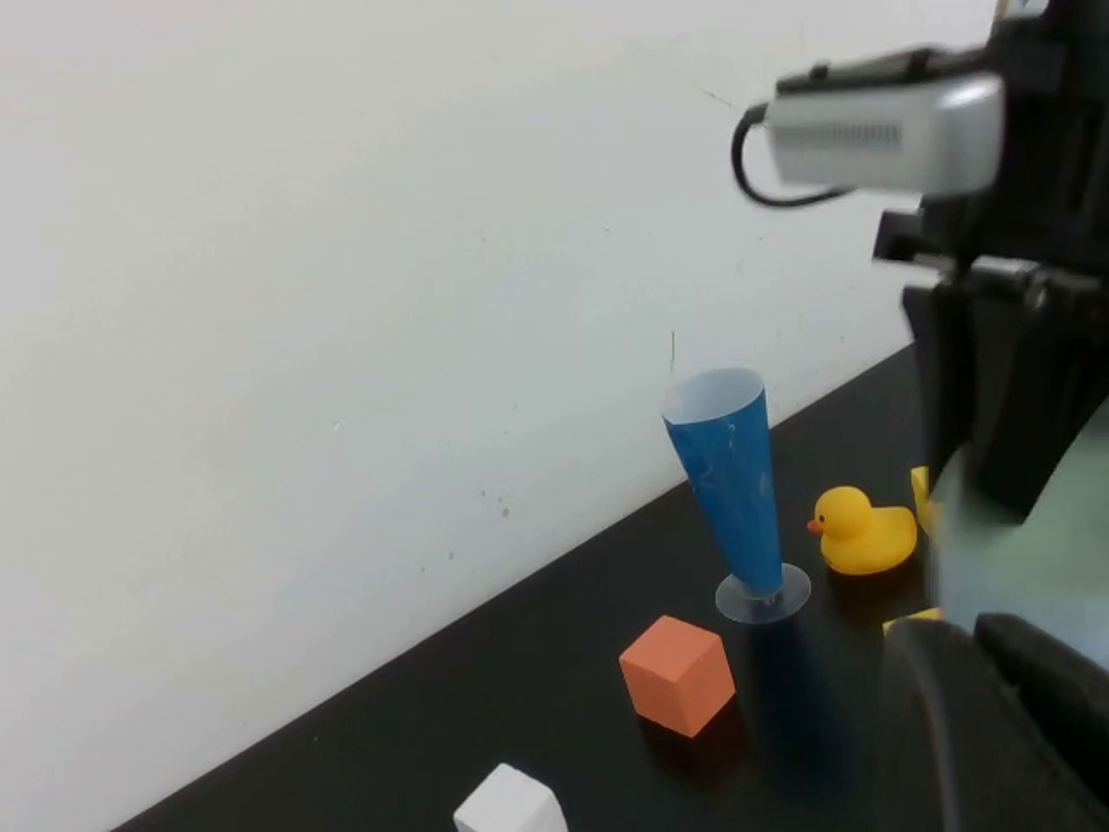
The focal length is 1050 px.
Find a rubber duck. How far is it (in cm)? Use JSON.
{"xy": [862, 531], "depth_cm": 57.7}
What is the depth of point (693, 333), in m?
0.73
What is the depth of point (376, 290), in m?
0.60
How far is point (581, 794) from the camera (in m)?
0.50
